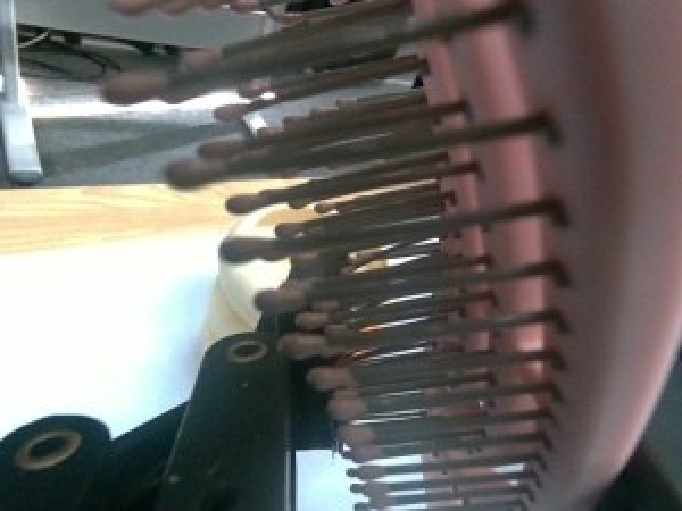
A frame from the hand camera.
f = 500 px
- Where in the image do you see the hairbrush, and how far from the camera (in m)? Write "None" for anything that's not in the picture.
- (610, 212), 0.04 meters
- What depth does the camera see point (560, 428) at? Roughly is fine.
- I'd say 0.06 meters.
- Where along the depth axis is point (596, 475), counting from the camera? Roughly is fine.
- 0.06 meters, roughly.
